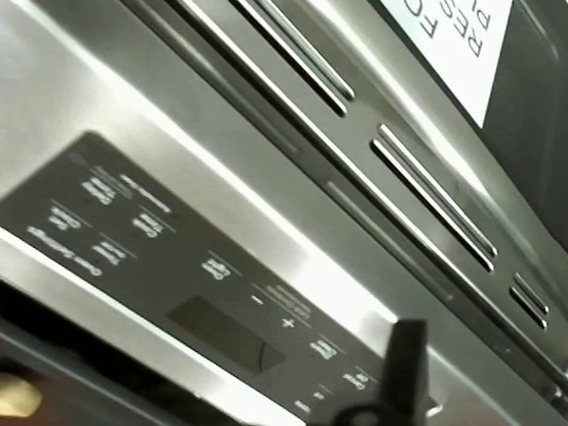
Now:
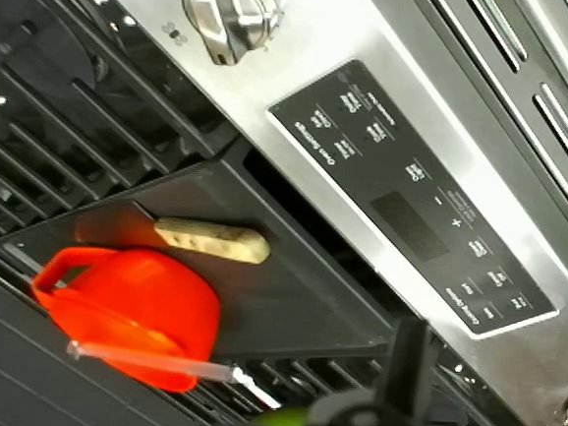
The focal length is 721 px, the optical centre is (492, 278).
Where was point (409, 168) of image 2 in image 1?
[206, 265]
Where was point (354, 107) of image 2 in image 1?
[106, 197]
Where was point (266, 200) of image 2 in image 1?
[12, 335]
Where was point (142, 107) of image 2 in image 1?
out of view
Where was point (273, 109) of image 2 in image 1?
out of view
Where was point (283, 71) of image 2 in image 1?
out of view
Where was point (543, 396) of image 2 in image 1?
out of view
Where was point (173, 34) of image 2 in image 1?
out of view
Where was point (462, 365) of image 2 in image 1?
out of view
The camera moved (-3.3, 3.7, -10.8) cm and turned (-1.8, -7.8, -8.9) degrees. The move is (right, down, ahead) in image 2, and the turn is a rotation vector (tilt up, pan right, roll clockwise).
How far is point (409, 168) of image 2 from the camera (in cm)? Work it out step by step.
Same point in image 1: (206, 265)
Lens distortion: small
With the camera's turn undone = (206, 265) rotated by (1.8, 7.8, 8.9) degrees = (320, 208)
Parallax in x = 320 - 409 = -89 px
Pixels from centre = 320 - 492 = -172 px
Depth = (focal length * move right - pixels from centre * move ahead) / parallax = (721 * (-3.3) - (-172) * (-10.8)) / (-89) = (-2379.3 - 1857.6) / (-89) = -4236.9 / (-89) = 47.6 cm
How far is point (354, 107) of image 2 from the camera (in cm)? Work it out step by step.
Same point in image 1: (106, 197)
Lens distortion: small
With the camera's turn undone = (106, 197) rotated by (1.8, 7.8, 8.9) degrees = (240, 131)
Parallax in x = 240 - 354 = -114 px
Pixels from centre = 240 - 492 = -252 px
Depth = (focal length * move right - pixels from centre * move ahead) / parallax = (721 * (-3.3) - (-252) * (-10.8)) / (-114) = (-2379.3 - 2721.6) / (-114) = -5100.9 / (-114) = 44.7 cm
